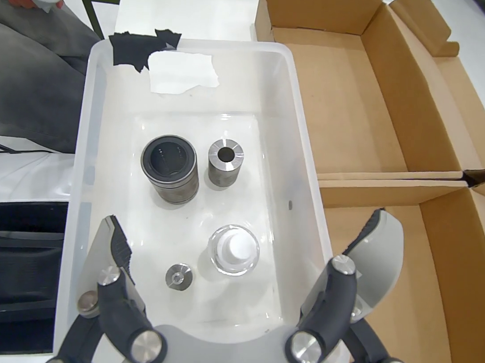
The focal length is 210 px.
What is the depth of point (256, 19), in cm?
34.4
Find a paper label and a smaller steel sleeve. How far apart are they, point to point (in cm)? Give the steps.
Paper label: pixel (183, 71), depth ≈ 23.0 cm
Smaller steel sleeve: pixel (225, 162), depth ≈ 22.4 cm
Gap across the image ≈ 11.3 cm
Depth gap = 23.0 − 22.4 = 0.6 cm
Distance = √(gap across the image² + depth gap²) = √(11.3² + 0.6²) = 11.3 cm
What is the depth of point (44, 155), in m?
0.502
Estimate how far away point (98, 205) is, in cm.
24.0
